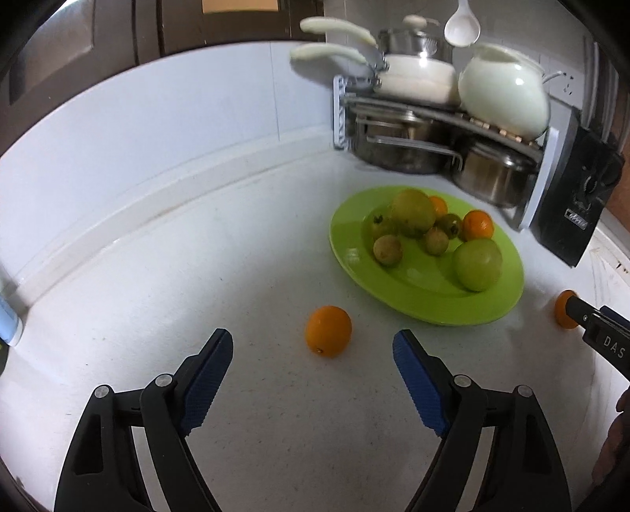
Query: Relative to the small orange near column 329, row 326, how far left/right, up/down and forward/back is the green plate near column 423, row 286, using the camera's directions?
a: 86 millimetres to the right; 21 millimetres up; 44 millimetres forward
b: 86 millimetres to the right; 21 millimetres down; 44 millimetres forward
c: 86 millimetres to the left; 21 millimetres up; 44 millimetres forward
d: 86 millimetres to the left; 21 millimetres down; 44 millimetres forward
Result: a
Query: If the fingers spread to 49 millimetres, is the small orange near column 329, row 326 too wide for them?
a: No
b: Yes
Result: a
